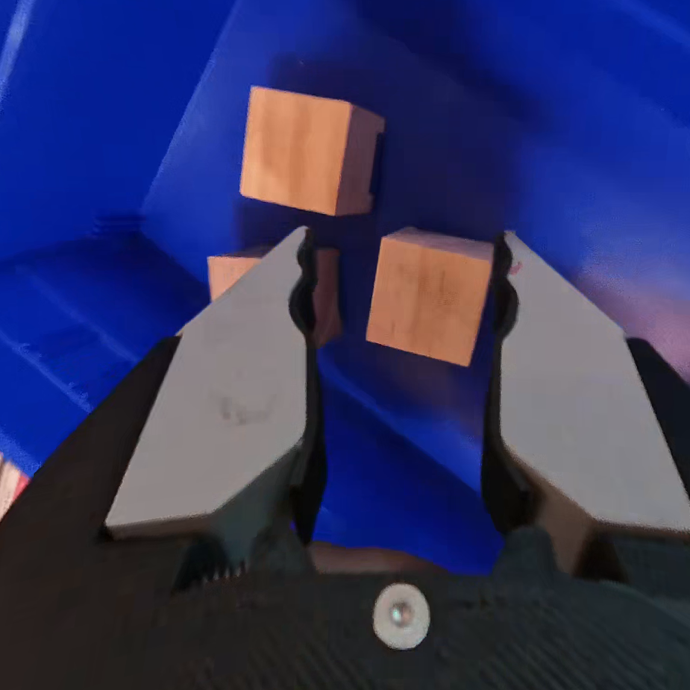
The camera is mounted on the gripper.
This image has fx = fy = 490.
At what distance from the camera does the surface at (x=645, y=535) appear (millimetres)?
The surface at (x=645, y=535) is at a depth of 61 millimetres.
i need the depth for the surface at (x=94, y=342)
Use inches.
From the viewpoint of this photo, the surface at (x=94, y=342) is 8.0 inches away.
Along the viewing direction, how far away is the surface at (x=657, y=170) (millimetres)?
In this image, the depth of the surface at (x=657, y=170) is roughly 156 millimetres.
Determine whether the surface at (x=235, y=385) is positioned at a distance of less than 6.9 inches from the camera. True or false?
True
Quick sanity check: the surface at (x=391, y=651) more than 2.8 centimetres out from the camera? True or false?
True
